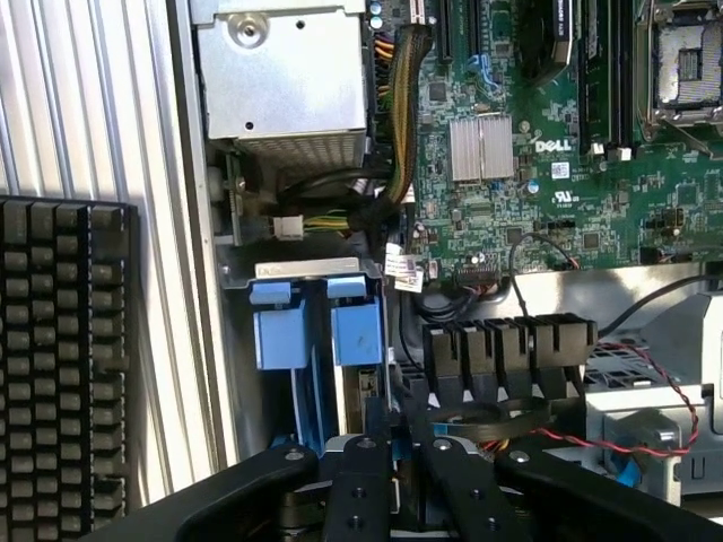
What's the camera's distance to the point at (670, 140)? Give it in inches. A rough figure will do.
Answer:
Along the camera's viewing axis, the point at (670, 140) is 13 inches out.
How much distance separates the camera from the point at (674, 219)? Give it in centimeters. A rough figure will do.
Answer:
The point at (674, 219) is at a depth of 32 centimeters.
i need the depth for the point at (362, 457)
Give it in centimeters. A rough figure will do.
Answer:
From the lens, the point at (362, 457) is about 10 centimeters away.
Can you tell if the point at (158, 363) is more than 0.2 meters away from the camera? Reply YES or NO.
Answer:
YES
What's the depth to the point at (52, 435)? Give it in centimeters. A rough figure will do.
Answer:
From the viewpoint of this photo, the point at (52, 435) is 33 centimeters away.
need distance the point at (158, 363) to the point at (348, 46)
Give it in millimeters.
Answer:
The point at (158, 363) and the point at (348, 46) are 294 millimeters apart.
